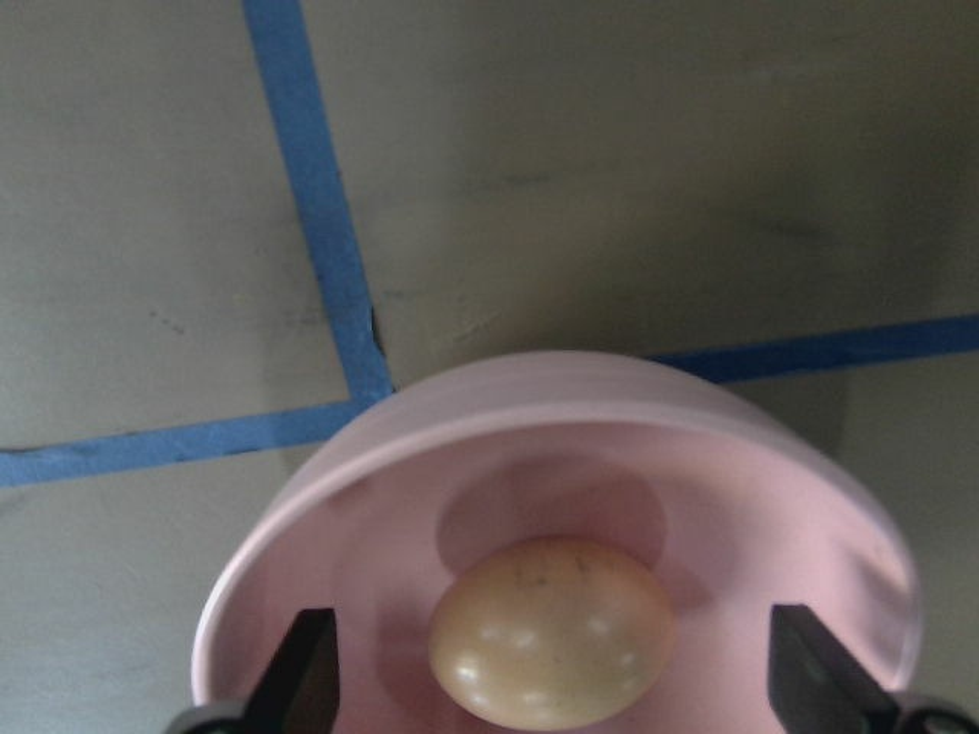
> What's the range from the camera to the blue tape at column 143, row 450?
6.6 in.
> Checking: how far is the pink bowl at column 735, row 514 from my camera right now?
The camera is 6.2 in from the pink bowl at column 735, row 514.
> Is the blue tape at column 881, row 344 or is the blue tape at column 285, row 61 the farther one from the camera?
Farther: the blue tape at column 881, row 344
